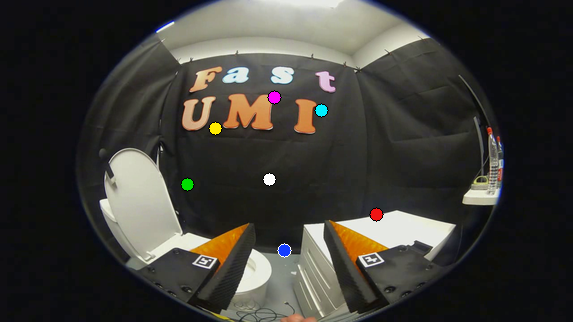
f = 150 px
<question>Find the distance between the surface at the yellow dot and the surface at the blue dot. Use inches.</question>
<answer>Around 52.0in.</answer>
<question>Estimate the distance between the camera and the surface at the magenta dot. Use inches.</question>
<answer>Close to 41.0in.</answer>
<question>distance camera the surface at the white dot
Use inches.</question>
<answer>Approximately 42.4in.</answer>
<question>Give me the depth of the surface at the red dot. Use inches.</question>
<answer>I'd estimate 39.1in.</answer>
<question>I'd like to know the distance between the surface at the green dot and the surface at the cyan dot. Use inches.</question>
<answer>That's roughly 53.1in.</answer>
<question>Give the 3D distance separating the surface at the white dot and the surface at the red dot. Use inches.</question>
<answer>Just about 36.4in.</answer>
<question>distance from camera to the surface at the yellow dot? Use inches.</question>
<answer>Close to 40.0in.</answer>
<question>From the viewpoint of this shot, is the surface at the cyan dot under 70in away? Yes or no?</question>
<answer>yes</answer>
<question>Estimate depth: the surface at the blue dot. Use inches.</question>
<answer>Maybe 43.9in.</answer>
